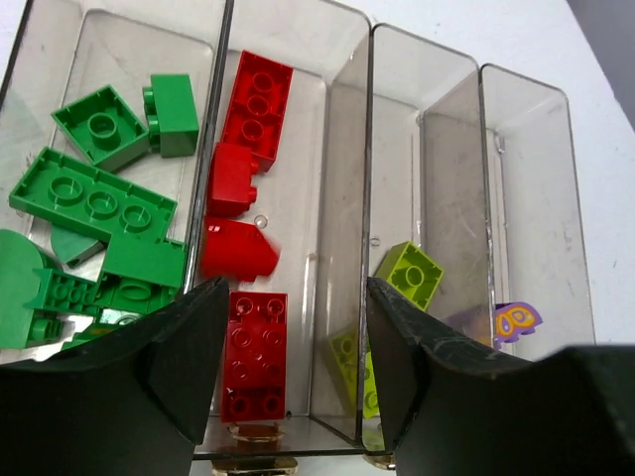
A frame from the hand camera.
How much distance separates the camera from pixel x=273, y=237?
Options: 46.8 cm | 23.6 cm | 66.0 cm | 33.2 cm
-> 23.6 cm
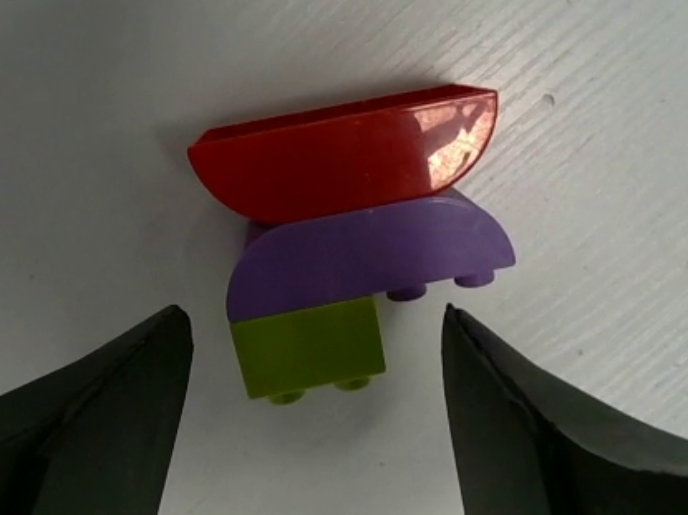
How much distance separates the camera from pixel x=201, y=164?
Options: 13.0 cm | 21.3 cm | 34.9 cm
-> 13.0 cm
